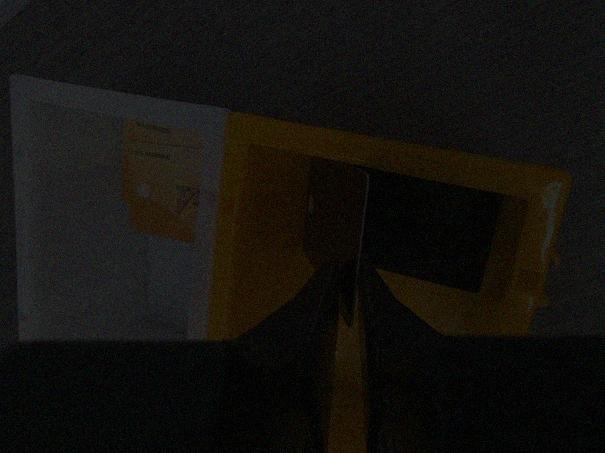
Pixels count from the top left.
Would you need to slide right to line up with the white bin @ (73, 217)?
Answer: No.
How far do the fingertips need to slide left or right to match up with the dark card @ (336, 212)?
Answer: Estimate: 0.4 centimetres to the left.
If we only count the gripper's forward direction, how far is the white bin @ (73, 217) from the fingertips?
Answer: About 6.3 centimetres.
